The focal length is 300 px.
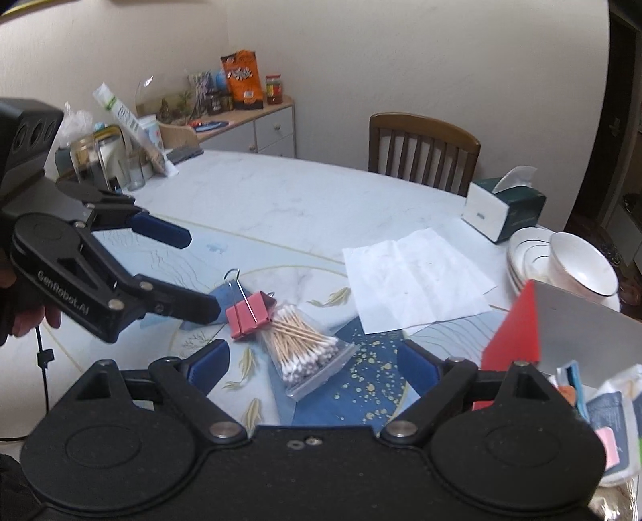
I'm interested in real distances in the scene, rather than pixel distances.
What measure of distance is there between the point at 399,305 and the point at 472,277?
123 mm

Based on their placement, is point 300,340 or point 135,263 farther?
point 135,263

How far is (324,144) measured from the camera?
1.27 metres

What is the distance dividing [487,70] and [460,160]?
0.39 meters

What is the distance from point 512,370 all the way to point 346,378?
0.20 meters

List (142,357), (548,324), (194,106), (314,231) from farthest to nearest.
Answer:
(194,106) > (314,231) > (142,357) > (548,324)

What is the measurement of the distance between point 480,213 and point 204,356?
18.61 inches

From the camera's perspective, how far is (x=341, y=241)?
42.5cm

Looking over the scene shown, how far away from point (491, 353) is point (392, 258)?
0.19m

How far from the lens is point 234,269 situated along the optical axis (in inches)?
15.15

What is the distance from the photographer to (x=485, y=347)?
28.5 centimetres

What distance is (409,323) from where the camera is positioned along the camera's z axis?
313mm

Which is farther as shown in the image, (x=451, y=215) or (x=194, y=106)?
(x=194, y=106)

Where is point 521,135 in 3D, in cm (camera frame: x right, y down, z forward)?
(79.6, -53.7, 85.6)

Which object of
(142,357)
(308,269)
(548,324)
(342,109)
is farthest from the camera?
(342,109)

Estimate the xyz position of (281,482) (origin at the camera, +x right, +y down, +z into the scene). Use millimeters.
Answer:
(-6, 37, 43)

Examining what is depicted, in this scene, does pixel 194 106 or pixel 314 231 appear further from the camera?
pixel 194 106

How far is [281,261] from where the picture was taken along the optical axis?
395 mm

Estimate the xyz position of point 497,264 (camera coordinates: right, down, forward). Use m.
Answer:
(0.271, -0.015, 0.386)

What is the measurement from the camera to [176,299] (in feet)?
0.50

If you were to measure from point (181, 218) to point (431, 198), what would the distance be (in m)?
0.47

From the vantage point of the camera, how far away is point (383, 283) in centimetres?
35.9

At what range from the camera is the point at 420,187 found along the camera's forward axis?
56.4cm
